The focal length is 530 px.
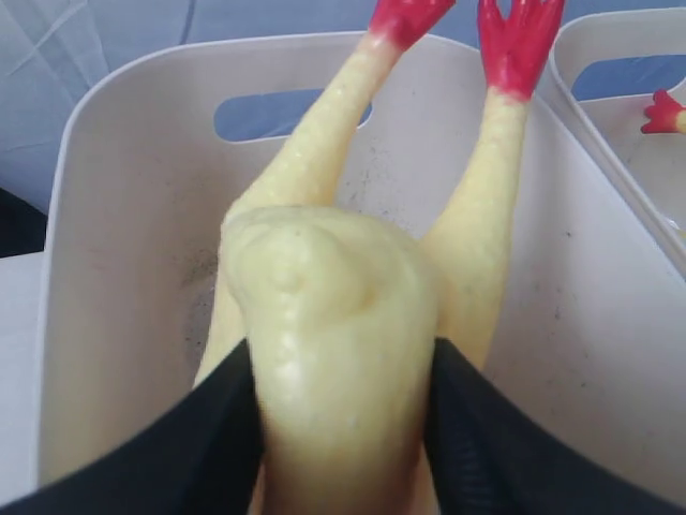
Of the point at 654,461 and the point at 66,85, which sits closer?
the point at 654,461

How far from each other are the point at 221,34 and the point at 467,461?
373 millimetres

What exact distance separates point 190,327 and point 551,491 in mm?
245

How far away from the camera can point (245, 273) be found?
3.98 inches

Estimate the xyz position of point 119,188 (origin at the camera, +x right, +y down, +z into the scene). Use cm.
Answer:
(-7.9, -1.6, 18.9)

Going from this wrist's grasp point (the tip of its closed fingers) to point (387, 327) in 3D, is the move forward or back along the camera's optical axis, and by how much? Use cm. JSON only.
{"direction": "back", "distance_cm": 2.0}

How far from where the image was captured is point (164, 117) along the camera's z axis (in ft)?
0.696

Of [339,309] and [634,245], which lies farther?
[634,245]

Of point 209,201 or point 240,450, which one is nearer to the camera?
point 240,450

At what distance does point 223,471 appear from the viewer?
0.081 m

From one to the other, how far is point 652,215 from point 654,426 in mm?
68

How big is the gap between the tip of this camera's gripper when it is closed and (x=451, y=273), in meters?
0.043

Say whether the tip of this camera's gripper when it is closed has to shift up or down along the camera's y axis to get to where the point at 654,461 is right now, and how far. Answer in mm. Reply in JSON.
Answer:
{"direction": "down", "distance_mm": 43}

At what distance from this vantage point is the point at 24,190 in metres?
0.502

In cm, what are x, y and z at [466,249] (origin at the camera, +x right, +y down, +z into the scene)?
(3.6, 0.5, 15.0)

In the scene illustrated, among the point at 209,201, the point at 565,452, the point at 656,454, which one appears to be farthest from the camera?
the point at 209,201

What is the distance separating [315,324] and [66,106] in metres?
0.408

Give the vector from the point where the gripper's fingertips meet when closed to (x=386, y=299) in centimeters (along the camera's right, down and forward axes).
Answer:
(0.7, -1.9, -1.8)

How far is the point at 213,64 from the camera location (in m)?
0.214

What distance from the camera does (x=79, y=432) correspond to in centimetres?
12.5

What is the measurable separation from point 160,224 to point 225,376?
14.6 centimetres

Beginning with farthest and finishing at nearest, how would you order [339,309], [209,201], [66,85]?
1. [66,85]
2. [209,201]
3. [339,309]

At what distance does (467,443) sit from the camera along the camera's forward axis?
0.083 meters

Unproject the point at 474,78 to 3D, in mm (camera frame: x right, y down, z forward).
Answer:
(58, -67, 232)

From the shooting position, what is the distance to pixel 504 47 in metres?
0.188

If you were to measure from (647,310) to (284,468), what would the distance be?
0.134 m

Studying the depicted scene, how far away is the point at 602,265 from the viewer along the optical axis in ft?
0.619
